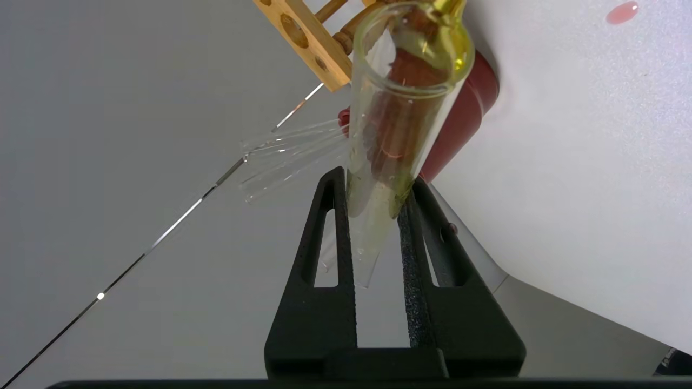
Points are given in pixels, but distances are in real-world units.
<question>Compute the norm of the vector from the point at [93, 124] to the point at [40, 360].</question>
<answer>10.1 in.</answer>
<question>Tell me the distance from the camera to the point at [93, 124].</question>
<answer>13.9 in.</answer>
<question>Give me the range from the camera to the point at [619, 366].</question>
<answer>26.6 in.</answer>
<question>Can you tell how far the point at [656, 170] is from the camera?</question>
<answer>8.0 in.</answer>
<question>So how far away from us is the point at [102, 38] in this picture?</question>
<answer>13.6 in.</answer>
